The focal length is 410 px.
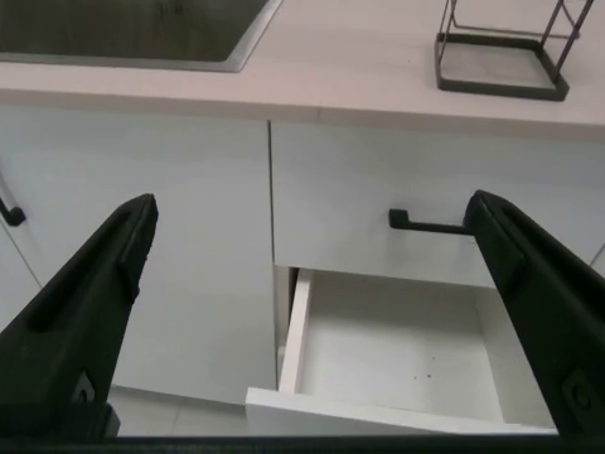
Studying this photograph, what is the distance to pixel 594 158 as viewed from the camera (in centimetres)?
40.6

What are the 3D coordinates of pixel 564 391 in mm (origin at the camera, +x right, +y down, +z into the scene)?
(57, 36, 91)

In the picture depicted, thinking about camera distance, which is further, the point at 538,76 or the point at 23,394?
the point at 538,76

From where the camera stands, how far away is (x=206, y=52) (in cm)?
78.8

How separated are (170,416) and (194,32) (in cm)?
78.9

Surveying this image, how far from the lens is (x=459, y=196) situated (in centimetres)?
45.2

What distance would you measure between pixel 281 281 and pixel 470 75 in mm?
340

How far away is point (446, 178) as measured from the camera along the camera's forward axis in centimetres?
43.7

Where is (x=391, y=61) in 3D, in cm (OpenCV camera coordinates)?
(10.0, -18.8, 47.7)

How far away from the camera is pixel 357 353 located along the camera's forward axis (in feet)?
2.141

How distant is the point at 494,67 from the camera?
45.8 cm

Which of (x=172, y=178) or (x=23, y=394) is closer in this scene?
(x=23, y=394)

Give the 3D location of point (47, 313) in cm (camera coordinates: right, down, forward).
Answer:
(-5.2, 1.8, 8.2)

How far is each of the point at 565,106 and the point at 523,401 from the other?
376mm

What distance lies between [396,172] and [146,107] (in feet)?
0.852

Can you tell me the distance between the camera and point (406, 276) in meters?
0.539

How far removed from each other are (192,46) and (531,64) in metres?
0.599

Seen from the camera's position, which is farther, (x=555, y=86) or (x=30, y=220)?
(x=30, y=220)

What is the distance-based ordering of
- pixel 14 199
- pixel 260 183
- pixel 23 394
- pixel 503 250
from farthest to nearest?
pixel 14 199, pixel 260 183, pixel 503 250, pixel 23 394

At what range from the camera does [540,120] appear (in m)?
0.374

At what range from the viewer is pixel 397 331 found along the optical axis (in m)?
0.686

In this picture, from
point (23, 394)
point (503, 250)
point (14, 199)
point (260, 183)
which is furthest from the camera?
point (14, 199)

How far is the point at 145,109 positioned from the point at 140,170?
3.69 inches
